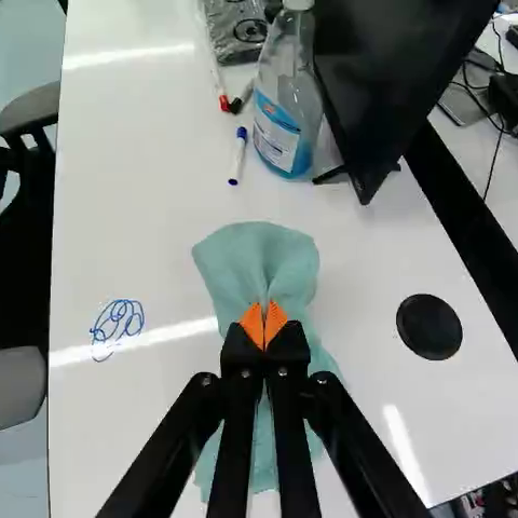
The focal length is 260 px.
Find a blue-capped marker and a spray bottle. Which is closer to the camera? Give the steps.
Blue-capped marker: pixel (239, 158), depth: about 43.9 cm
Spray bottle: pixel (289, 103), depth: about 32.7 cm
Comparison: 32.7 < 43.9
Closer: spray bottle
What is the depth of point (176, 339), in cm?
34.3
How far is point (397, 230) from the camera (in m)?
0.408
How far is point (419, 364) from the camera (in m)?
0.337
